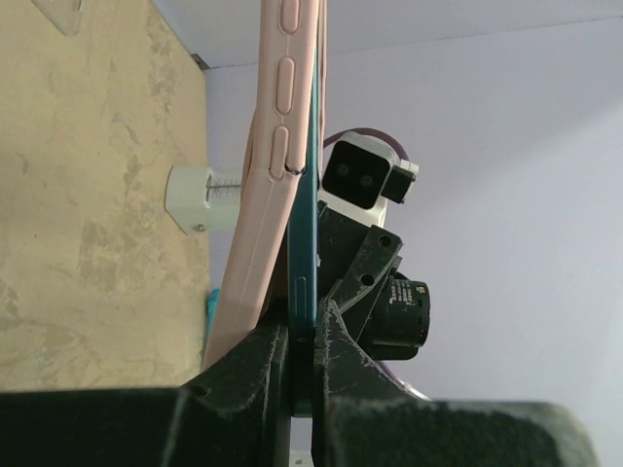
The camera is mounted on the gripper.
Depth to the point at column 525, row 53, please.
34.8 in
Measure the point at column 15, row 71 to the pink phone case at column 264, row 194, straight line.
17.6 in
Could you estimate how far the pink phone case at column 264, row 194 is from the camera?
3.8 in
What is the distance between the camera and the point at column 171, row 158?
29.1 in
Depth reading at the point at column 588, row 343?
30.8 in
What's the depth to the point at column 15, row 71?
16.3 in
